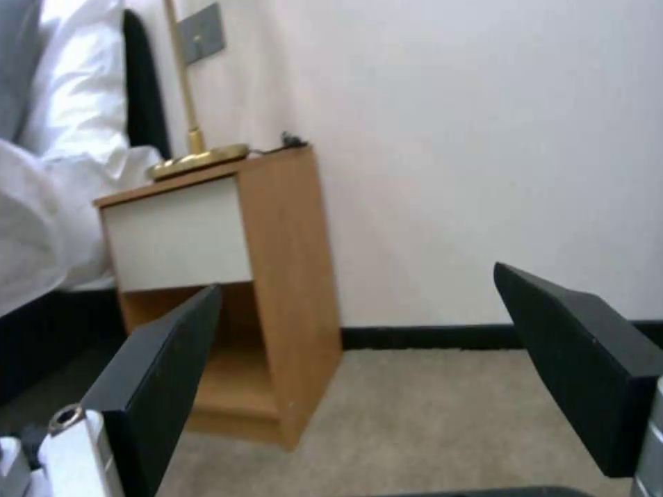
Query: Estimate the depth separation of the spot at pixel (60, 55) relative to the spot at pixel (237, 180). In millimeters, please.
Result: 263
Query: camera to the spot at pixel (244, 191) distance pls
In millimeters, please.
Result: 603
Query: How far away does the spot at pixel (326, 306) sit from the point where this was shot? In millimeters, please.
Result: 866
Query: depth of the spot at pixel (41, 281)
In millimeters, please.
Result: 648
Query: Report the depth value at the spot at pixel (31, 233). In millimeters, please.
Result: 618
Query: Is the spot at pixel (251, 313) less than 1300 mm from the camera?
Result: yes
